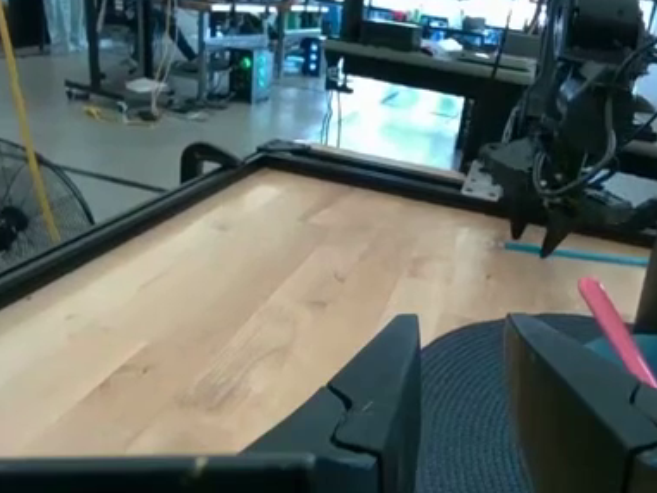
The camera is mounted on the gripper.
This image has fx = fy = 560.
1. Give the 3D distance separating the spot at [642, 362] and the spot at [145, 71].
476.7 cm.
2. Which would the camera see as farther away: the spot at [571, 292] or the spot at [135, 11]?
The spot at [135, 11].
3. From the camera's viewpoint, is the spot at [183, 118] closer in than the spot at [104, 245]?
No.
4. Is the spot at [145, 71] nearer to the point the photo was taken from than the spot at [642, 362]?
No.
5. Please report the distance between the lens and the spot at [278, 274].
53.8 cm.
